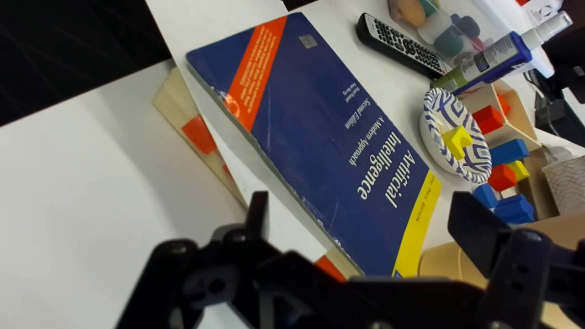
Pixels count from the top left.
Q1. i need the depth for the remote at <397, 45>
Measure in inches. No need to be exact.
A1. About 20 in

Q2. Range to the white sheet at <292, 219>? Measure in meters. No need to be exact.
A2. About 0.24 m

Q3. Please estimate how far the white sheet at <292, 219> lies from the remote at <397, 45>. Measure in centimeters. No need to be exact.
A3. About 39 cm

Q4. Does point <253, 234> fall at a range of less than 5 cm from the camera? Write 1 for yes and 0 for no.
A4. 0

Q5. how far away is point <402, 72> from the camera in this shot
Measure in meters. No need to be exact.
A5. About 0.54 m

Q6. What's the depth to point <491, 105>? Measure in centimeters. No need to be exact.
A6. About 58 cm

